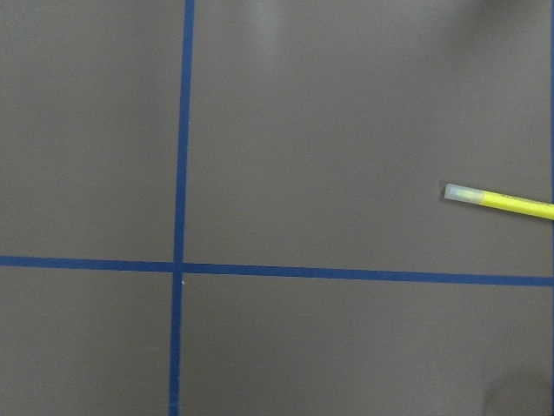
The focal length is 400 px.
Measured from the camera, pixel (125, 67) is 0.422 meters away.
The vector from pixel (163, 377) to pixel (50, 385) has a length of 0.114 meters.
The distance from pixel (280, 242) to pixel (125, 67) is 0.244 meters.
In camera coordinates, pixel (363, 224) has a depth of 0.424 meters.
The camera's distance to pixel (163, 377) comes out to 0.410 meters.
Pixel (50, 385) is at a depth of 0.405 meters.
Pixel (202, 23) lies at roughly 0.427 meters from the camera.
